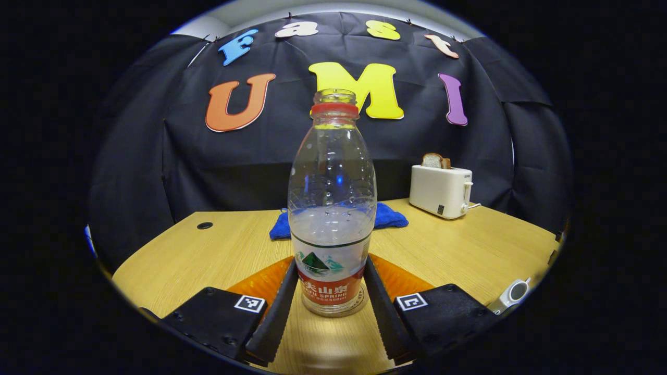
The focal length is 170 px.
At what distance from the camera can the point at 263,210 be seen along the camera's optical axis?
0.536 metres

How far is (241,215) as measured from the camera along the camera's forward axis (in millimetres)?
474

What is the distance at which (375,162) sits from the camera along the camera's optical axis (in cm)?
51.5

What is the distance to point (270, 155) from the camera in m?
0.488

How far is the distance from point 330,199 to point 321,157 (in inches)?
1.03

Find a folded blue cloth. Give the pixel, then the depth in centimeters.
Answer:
(387, 217), 37.8 centimeters

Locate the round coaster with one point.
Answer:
[361, 300]

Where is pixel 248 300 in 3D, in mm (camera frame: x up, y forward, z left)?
(-67, 62, 45)

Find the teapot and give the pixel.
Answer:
(512, 294)

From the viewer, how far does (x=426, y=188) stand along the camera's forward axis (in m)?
0.438

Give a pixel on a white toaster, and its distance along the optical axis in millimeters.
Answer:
(440, 190), 385 millimeters

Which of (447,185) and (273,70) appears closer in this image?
(447,185)

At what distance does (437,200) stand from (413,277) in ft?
1.263

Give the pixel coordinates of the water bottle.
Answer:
(331, 208)

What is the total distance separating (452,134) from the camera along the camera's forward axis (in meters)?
0.540

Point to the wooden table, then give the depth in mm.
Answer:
(218, 254), 240 mm

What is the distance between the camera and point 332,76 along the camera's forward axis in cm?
45.3

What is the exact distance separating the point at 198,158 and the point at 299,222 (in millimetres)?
615

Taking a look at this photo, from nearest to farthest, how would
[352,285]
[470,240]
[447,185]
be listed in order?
[352,285], [470,240], [447,185]

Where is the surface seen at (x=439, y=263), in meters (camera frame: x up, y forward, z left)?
(-0.135, 0.207, -0.175)

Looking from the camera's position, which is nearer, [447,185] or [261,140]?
[447,185]

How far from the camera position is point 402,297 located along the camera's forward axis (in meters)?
0.066

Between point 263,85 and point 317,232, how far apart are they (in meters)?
0.636
